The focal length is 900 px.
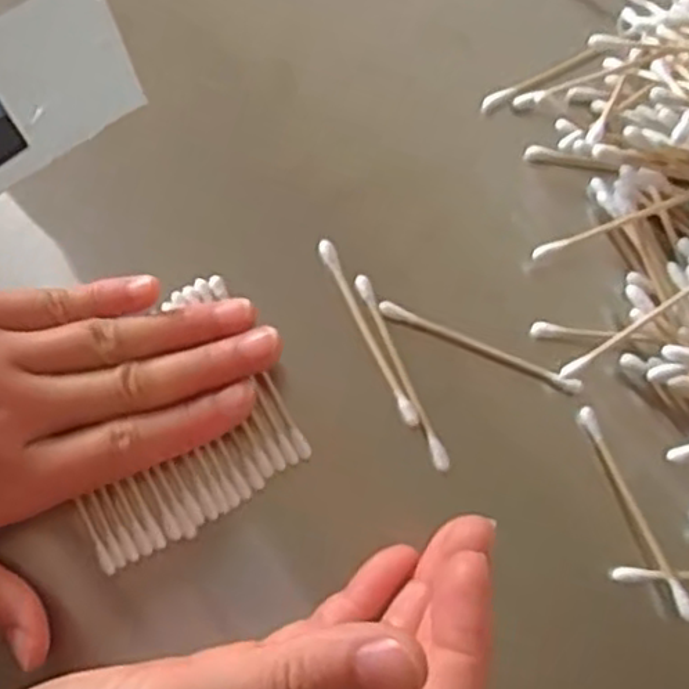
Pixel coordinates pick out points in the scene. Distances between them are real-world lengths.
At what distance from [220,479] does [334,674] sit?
0.382ft

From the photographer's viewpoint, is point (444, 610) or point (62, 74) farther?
point (62, 74)

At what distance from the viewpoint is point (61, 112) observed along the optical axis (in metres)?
0.33

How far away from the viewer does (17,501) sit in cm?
26.8

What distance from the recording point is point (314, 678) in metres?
0.18

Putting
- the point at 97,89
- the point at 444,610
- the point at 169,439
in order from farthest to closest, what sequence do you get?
the point at 97,89 → the point at 169,439 → the point at 444,610

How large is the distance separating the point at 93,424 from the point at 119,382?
0.02 metres

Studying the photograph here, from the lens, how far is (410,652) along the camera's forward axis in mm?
181

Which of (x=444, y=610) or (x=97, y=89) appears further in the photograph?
(x=97, y=89)

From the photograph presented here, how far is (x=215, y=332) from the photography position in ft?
0.96

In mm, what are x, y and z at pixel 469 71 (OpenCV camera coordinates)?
(46, -102, 346)

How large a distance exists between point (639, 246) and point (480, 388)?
7.1 cm

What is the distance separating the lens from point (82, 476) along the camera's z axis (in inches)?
10.84

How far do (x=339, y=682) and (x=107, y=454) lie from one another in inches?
4.92

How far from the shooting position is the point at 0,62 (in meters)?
0.34

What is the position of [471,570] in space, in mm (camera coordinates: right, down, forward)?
(31, 56, 224)

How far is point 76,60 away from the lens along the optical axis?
339mm

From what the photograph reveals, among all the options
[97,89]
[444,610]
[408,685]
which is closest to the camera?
[408,685]

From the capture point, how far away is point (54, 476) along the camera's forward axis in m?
0.27

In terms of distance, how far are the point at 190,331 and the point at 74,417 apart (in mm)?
47

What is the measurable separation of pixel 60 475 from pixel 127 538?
0.101ft

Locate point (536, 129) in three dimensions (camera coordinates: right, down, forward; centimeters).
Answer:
(7.0, -7.8, 34.1)
